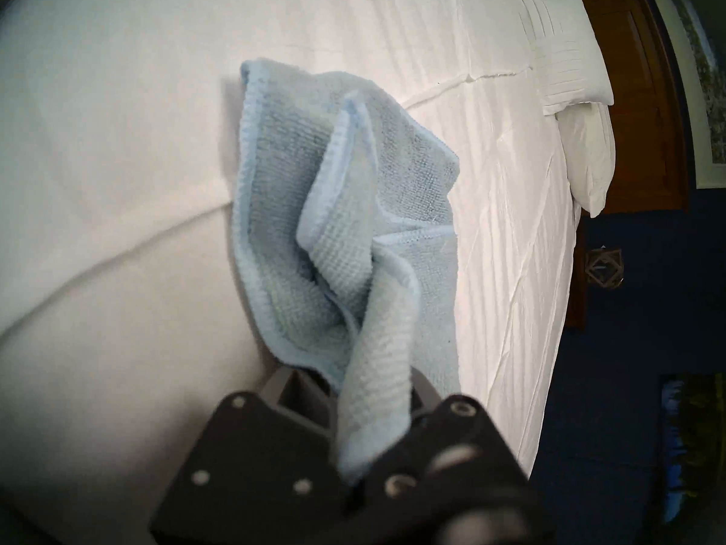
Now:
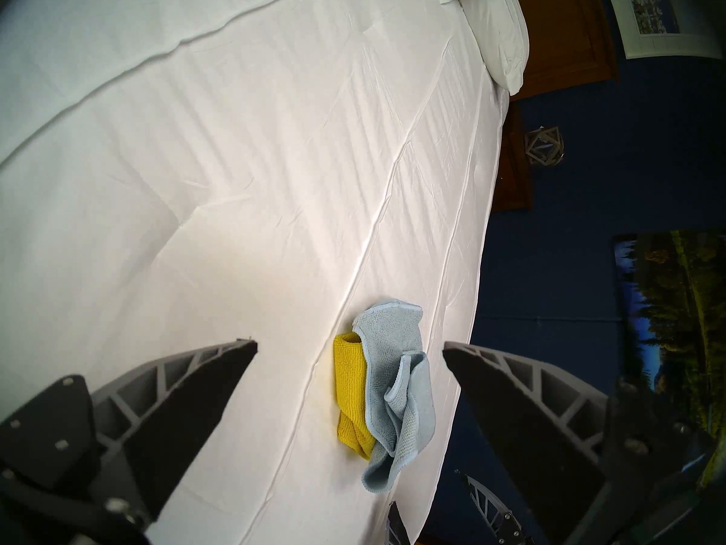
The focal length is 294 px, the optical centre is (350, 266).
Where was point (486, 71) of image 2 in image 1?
[569, 188]
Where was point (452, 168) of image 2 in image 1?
[545, 300]
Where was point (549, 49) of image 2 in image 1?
[624, 170]
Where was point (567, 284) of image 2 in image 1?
[612, 422]
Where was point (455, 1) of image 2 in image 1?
[554, 114]
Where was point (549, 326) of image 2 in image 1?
[586, 466]
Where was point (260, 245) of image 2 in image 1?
hidden
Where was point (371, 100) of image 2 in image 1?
[501, 228]
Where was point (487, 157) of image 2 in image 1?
[564, 282]
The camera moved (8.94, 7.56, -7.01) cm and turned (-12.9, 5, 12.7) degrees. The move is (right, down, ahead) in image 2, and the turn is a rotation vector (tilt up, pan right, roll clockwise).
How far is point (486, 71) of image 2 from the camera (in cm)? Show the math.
Match in image 1: (569, 188)
Lens distortion: too large to triangulate
Depth by eye ≈ 94.9 cm
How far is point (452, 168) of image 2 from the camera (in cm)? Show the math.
Match in image 1: (545, 300)
Lens distortion: too large to triangulate
Depth by eye ≈ 59.7 cm
